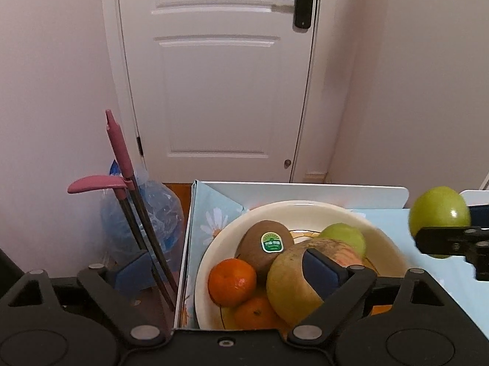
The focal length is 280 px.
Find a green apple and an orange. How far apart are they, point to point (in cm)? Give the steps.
Green apple: pixel (440, 207), depth ≈ 15.2 cm
Orange: pixel (233, 279), depth ≈ 20.6 cm
Gap across the image ≈ 15.7 cm
Depth gap = 20.6 − 15.2 = 5.4 cm
Straight-line distance = √(gap across the image² + depth gap²) = √(15.7² + 5.4²) = 16.6 cm
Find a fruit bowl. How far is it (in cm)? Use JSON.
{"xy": [304, 219], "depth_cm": 28.2}
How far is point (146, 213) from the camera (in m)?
0.490
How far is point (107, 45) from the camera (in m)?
0.939
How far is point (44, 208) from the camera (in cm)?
64.6
